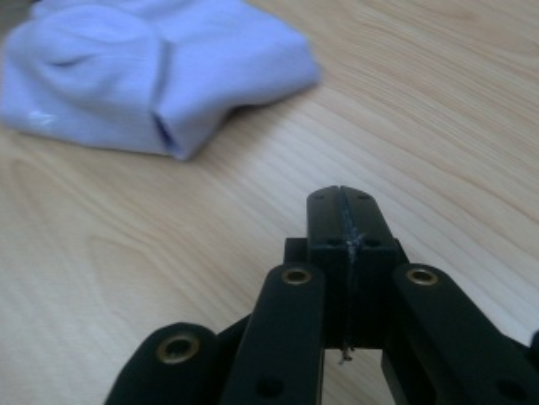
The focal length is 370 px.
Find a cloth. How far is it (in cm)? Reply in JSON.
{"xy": [128, 71], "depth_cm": 14.9}
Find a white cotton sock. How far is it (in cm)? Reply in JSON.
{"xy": [238, 61], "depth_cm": 16.3}
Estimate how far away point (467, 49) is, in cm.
20.0
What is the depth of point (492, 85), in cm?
18.8
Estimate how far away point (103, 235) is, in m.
0.153
